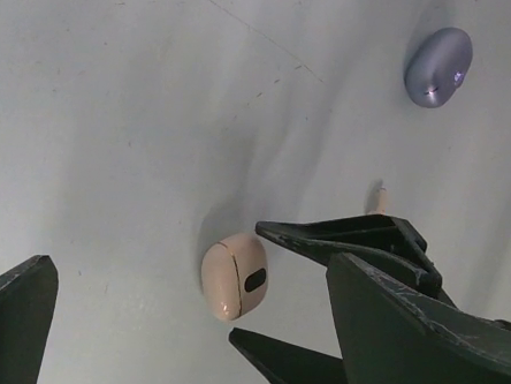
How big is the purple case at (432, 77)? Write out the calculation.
Real size ≈ 6.3 cm
Edges: (419, 105), (457, 28)
Apparent size = √((457 − 419)² + (105 − 28)²) = 86 px
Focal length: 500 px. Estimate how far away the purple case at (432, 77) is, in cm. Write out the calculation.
Distance = focal length × real size / apparent size = 500 × 6.3 / 86 = 36.6 cm
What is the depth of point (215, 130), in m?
0.285
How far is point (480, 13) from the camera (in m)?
0.419
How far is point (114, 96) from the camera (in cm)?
24.2
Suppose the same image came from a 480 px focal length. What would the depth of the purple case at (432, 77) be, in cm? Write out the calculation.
Distance = focal length × real size / apparent size = 480 × 6.3 / 86 = 35.2 cm
